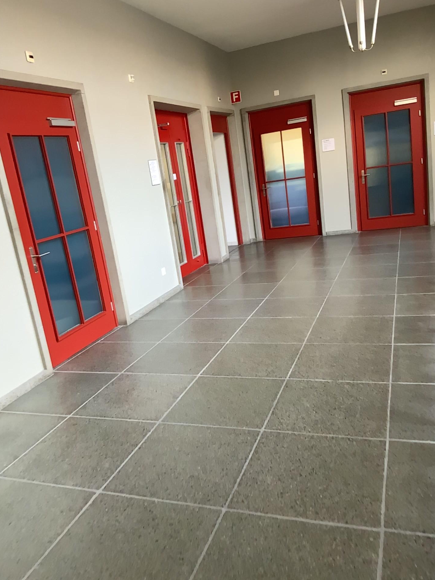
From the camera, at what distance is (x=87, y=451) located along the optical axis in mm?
2865

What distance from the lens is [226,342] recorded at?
4325mm

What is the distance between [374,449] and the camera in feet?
8.30

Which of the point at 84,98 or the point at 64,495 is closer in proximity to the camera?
the point at 64,495

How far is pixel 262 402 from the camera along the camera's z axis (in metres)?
3.19

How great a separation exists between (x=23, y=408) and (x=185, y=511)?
1821 millimetres

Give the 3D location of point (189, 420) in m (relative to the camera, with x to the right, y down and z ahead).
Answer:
(-0.17, 0.82, 3.08)

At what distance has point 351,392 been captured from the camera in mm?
3142

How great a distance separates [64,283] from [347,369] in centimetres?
268

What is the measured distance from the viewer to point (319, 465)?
8.06ft

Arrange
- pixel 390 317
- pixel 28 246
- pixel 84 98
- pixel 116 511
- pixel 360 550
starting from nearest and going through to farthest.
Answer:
1. pixel 360 550
2. pixel 116 511
3. pixel 28 246
4. pixel 390 317
5. pixel 84 98

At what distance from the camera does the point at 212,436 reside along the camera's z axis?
2858 millimetres

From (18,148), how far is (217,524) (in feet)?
10.7

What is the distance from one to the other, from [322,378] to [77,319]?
8.31 ft

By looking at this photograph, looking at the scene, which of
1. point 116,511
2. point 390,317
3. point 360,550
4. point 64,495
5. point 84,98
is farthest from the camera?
point 84,98

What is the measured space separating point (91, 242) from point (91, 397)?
6.26ft

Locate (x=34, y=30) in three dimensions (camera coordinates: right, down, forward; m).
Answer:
(-1.56, -2.21, 4.14)

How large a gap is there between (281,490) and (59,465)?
1.28 metres

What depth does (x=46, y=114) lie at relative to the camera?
4.31 meters

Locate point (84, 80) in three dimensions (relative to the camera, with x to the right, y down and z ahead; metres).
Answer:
(-1.28, -2.03, 4.70)

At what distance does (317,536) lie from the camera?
2011 mm

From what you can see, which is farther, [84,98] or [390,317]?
[84,98]
